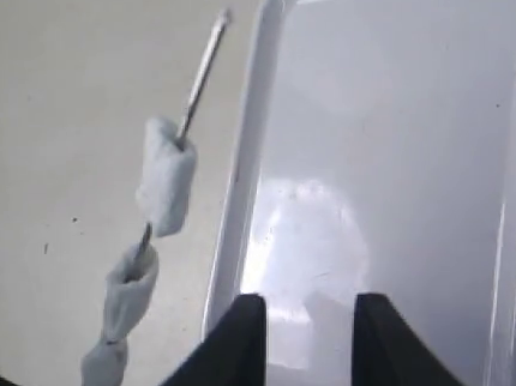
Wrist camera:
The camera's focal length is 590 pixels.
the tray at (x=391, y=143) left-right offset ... right: 1.9 in
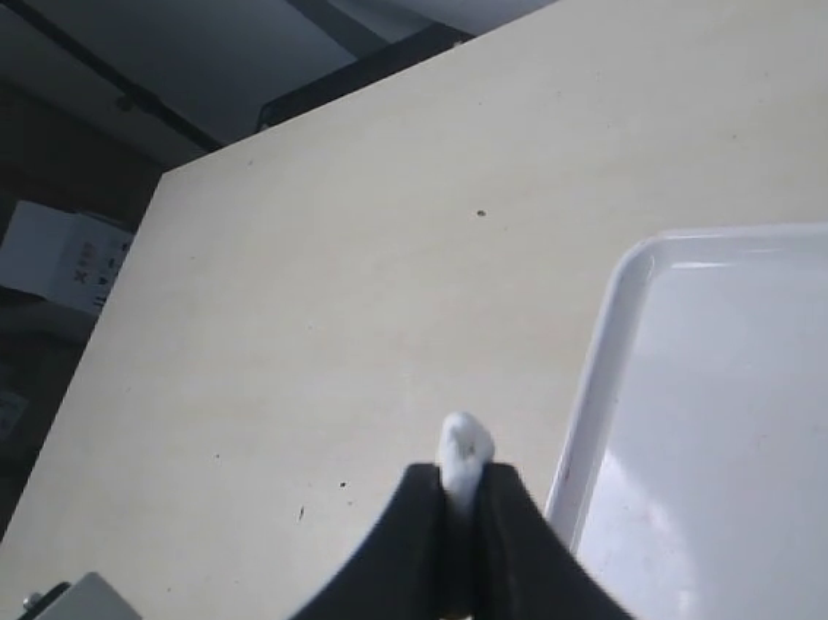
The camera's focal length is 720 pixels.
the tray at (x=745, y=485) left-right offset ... right: 4.8 in
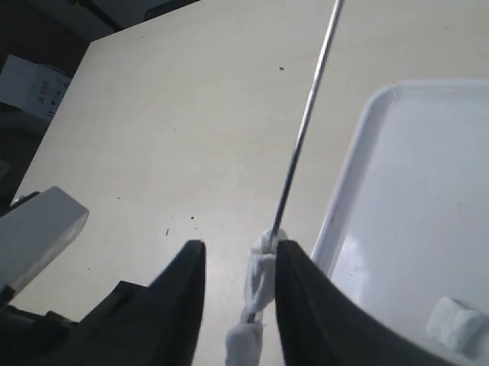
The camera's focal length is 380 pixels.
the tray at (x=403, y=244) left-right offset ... right: 4.8 in
